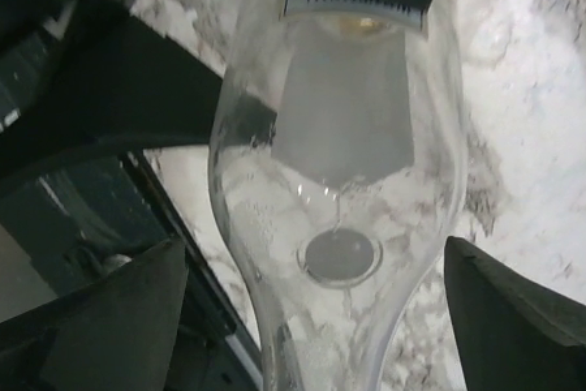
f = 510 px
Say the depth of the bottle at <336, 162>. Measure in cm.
13.7 centimetres

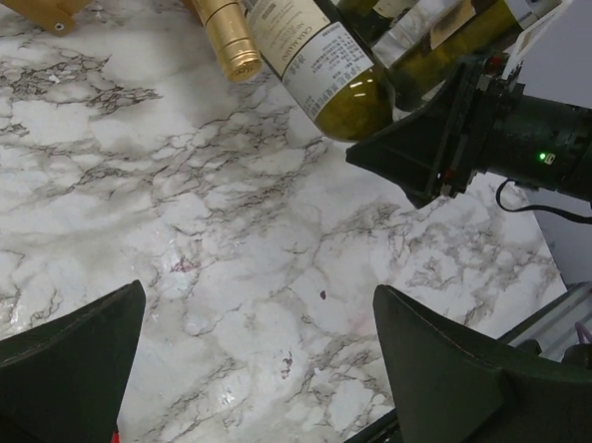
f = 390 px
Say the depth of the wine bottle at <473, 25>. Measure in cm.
42.7 centimetres

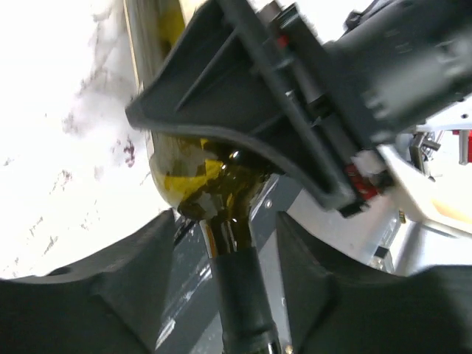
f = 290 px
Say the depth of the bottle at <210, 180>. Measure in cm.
14.6 centimetres

